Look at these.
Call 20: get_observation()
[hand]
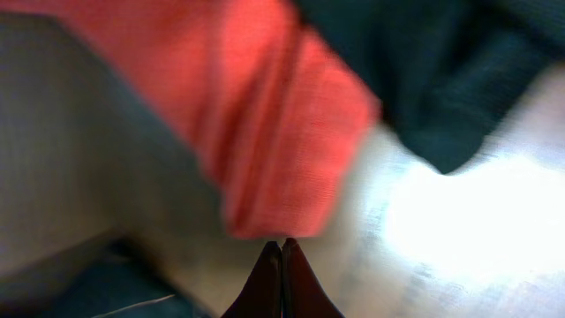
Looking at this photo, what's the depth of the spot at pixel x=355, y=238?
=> 10.2 cm
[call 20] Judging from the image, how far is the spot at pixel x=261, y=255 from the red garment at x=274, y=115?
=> 4.0 cm
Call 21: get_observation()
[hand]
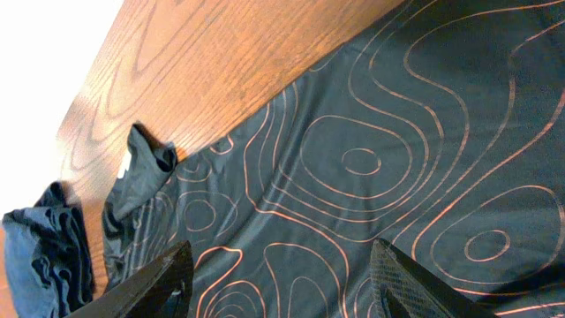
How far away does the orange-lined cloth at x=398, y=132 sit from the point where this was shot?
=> 19.8 cm
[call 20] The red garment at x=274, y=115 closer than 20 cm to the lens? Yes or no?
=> Yes
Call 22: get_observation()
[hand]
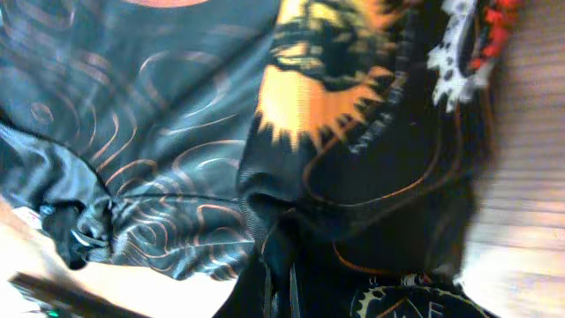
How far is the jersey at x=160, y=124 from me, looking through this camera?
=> 18.8 cm
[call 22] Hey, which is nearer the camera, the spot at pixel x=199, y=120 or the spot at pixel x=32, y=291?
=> The spot at pixel x=199, y=120
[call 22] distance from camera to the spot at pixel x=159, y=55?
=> 16.0 cm
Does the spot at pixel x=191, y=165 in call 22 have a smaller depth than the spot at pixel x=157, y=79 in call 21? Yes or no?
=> Yes
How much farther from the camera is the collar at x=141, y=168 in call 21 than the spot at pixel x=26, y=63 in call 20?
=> 29.7 cm
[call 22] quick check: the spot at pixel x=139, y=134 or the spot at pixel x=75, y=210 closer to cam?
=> The spot at pixel x=139, y=134
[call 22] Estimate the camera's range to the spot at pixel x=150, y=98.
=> 18.0 cm
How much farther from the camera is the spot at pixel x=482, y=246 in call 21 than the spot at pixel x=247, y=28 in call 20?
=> 9.7 cm
